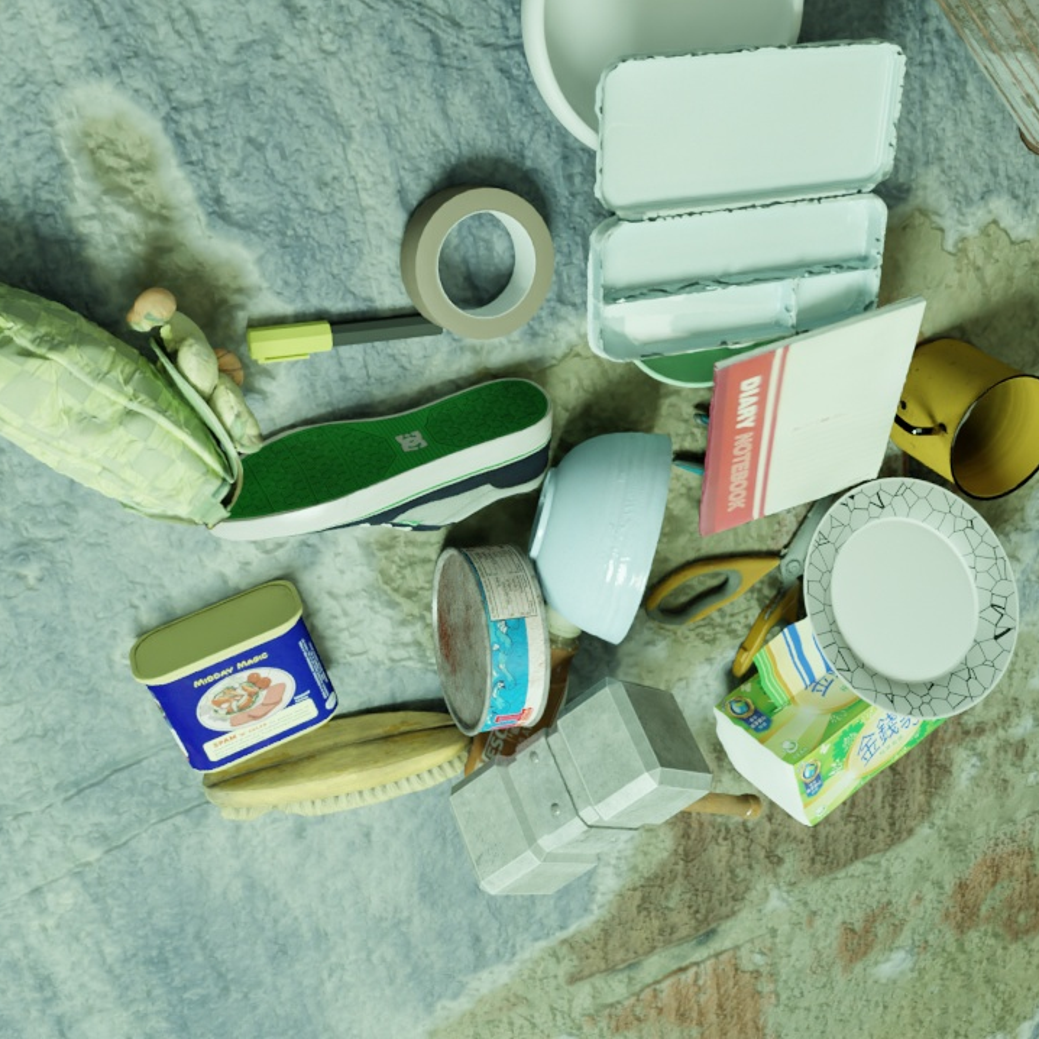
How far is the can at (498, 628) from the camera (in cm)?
91.9
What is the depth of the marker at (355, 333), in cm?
84.1
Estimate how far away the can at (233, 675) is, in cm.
90.3
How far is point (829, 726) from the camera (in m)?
1.00
